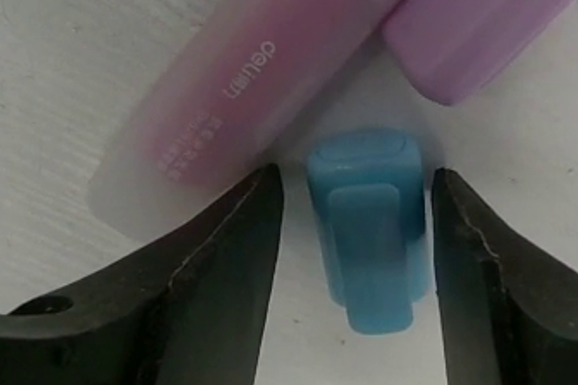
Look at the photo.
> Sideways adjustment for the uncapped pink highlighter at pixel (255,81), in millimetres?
Probably 17 mm left.
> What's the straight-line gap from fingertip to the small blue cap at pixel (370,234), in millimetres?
Something like 16 mm.
